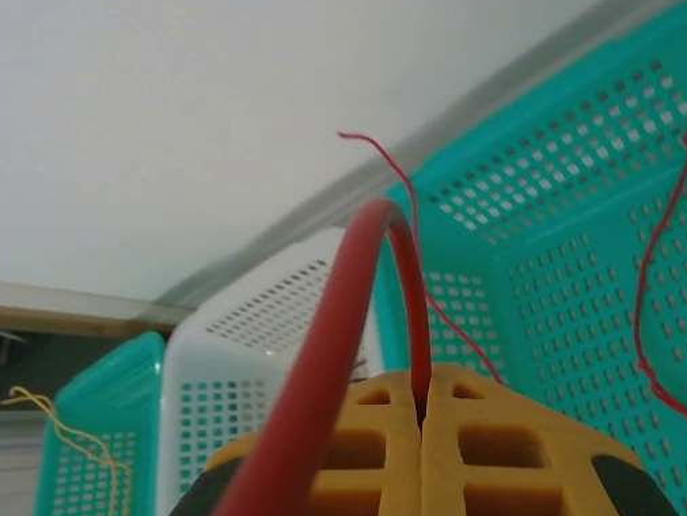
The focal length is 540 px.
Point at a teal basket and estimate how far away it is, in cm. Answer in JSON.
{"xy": [542, 204], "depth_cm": 37.3}
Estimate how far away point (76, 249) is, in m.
0.531
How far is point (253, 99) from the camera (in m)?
0.376
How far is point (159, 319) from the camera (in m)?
0.727
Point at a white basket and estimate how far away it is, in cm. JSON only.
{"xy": [228, 359], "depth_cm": 51.2}
